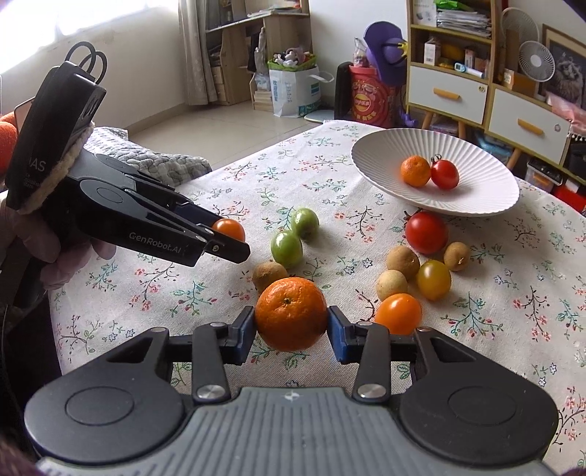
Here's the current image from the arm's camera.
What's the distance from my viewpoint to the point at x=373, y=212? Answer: 28 cm
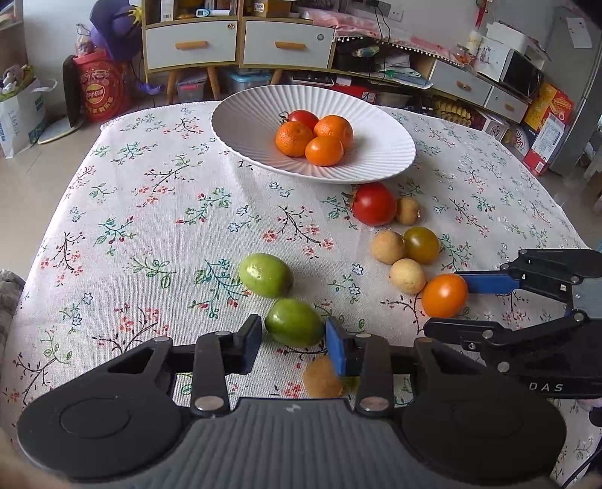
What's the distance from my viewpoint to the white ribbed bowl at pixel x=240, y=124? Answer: 27 cm
